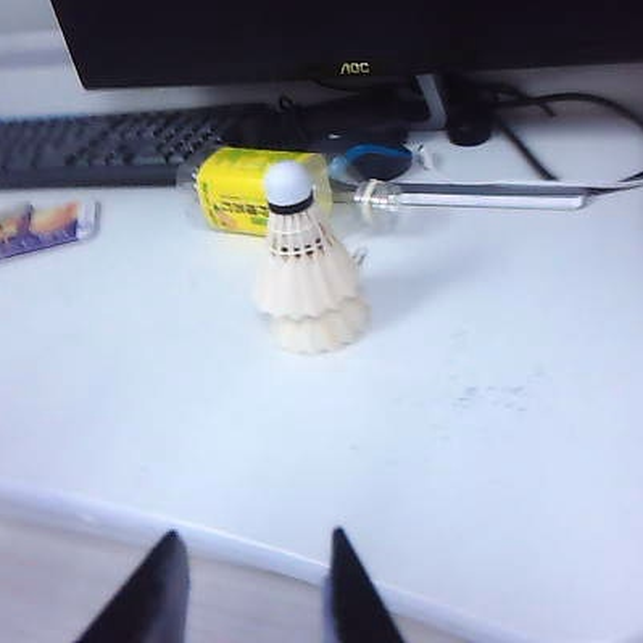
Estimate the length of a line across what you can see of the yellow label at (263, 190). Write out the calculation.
True size ≈ 6.2 cm
Edge pixels: (260, 235), (267, 151)
Size in pixels = sqrt((267 - 260)^2 + (235 - 151)^2) = 84 px
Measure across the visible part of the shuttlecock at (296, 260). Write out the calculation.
True size ≈ 5.2 cm
Edge pixels: (257, 282), (335, 240)
Size in pixels = sqrt((335 - 257)^2 + (282 - 240)^2) = 89 px
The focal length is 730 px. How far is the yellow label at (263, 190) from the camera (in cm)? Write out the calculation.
Depth = focal length * true size / size in pixels = 730 * 6.2 / 84 = 53.9 cm
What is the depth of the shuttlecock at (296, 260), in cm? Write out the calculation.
Depth = focal length * true size / size in pixels = 730 * 5.2 / 89 = 42.7 cm
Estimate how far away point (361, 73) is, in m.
0.57
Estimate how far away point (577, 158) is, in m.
0.57
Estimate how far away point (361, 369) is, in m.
0.42
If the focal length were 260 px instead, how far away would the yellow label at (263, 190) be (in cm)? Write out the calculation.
Depth = focal length * true size / size in pixels = 260 * 6.2 / 84 = 19.2 cm
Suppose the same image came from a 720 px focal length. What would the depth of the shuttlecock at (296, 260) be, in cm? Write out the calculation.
Depth = focal length * true size / size in pixels = 720 * 5.2 / 89 = 42.1 cm
